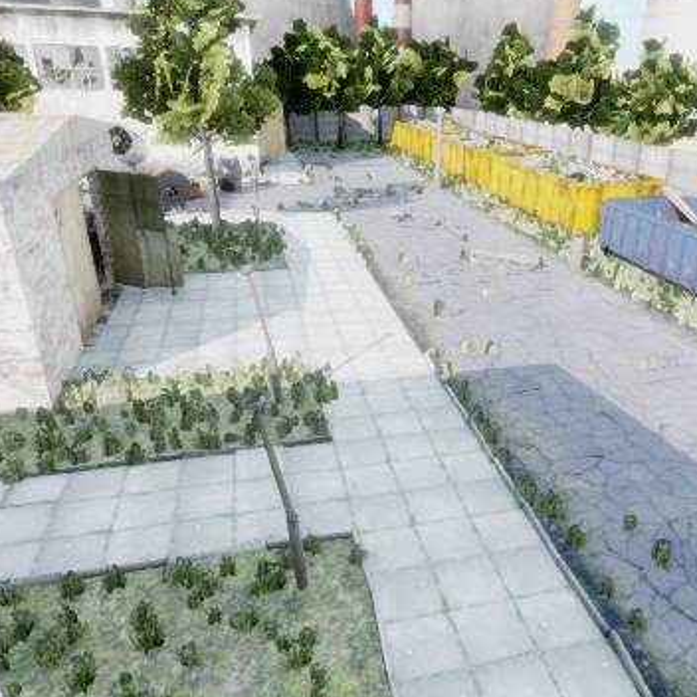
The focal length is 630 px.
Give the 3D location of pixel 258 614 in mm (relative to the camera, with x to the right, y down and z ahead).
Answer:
(-1217, 3756, 9043)

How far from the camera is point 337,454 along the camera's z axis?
42.8 feet

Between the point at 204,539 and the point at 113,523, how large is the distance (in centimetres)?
170

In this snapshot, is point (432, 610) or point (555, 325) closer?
point (432, 610)

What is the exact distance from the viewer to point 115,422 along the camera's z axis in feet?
47.8

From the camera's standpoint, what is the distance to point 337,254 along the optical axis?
2730 cm

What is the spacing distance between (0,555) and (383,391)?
8273 mm

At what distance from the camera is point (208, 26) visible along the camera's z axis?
26.2 metres

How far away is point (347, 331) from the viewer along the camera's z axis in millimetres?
19205

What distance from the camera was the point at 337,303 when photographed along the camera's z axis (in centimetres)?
2151

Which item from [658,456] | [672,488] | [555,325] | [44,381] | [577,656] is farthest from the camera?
[555,325]

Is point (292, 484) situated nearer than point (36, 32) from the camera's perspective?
Yes

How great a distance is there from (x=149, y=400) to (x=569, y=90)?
41239 mm

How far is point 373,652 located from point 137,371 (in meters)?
10.8

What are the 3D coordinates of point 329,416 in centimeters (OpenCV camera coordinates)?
(-35, 156, 1448)

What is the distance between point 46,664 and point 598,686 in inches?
279

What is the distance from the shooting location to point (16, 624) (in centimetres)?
905

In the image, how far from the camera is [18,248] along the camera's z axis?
14.3 metres

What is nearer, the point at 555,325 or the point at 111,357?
the point at 111,357

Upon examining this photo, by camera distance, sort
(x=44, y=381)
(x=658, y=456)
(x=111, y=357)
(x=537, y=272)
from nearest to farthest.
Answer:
1. (x=658, y=456)
2. (x=44, y=381)
3. (x=111, y=357)
4. (x=537, y=272)

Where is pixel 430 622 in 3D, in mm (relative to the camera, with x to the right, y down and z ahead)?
(1207, 3931, 8879)

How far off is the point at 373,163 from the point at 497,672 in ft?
164

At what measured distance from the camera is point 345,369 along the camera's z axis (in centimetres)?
1677
